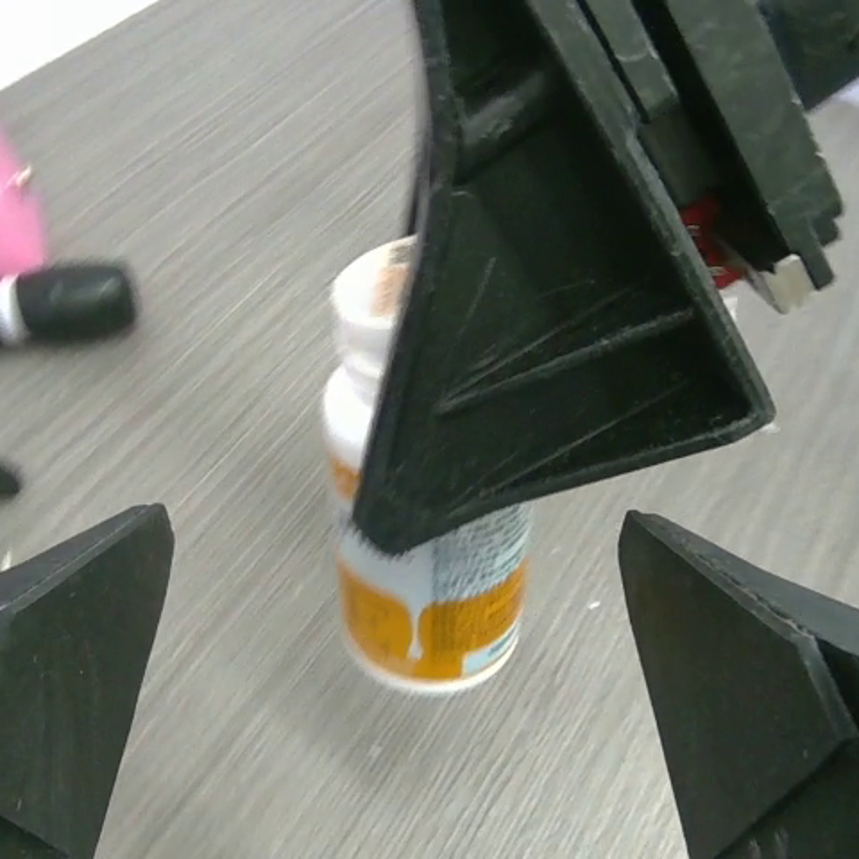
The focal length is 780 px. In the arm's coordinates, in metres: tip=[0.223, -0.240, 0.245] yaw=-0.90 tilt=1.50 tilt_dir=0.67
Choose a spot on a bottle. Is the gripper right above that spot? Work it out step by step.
Bottle: at (432, 600)
Spot straight below the gripper: (391, 544)
Offset right in the image ~ 0.010 m
Offset up in the image ~ 0.001 m
Image right, in the arm's axes = (cos(yaw), sin(yaw)) = (cos(-0.90), sin(-0.90)) = (0.622, -0.783)
Image up, in the arm's axes = (-sin(yaw), cos(yaw)) = (0.783, 0.622)
Move = offset right * image right + offset up * image up = 0.010 * (0.622, -0.783) + 0.001 * (0.783, 0.622) = (0.007, -0.007) m
Target = tip + move = (0.223, -0.240) + (0.007, -0.007) = (0.230, -0.247) m
Distance to move = sqrt(0.007**2 + (-0.007)**2) = 0.010 m
Lined up (within 0.02 m)? 0.010 < 0.02, so yes
